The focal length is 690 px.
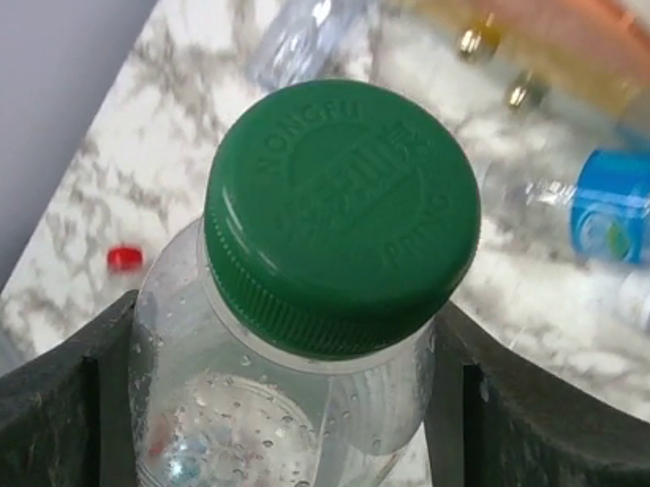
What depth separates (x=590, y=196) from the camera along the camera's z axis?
38.0 cm

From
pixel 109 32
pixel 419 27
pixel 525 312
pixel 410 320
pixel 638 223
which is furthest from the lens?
pixel 109 32

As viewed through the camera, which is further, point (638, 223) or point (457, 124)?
point (457, 124)

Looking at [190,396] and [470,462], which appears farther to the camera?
[190,396]

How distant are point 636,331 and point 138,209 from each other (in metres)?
0.480

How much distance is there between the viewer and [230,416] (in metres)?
0.119

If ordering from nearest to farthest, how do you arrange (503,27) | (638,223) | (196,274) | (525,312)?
(196,274)
(503,27)
(638,223)
(525,312)

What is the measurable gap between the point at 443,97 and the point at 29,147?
49.7 centimetres

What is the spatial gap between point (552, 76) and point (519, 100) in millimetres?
74

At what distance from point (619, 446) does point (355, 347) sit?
1.45 inches

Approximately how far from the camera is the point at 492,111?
1.618ft

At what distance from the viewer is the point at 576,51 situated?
11.29 inches

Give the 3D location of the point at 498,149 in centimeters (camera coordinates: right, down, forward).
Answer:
(12.3, -6.7, 48.5)

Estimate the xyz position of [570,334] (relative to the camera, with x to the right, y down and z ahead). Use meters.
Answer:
(0.153, 0.057, 0.433)

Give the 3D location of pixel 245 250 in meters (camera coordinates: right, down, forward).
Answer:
(-0.010, 0.001, 0.087)

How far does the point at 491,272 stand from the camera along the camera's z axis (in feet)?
1.541

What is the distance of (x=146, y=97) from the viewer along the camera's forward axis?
719 millimetres

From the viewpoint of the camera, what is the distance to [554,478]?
0.066 m

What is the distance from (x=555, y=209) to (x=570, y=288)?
0.173ft

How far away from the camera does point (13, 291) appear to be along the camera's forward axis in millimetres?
777

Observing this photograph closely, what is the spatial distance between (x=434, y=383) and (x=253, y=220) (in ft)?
0.185

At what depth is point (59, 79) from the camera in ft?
2.491
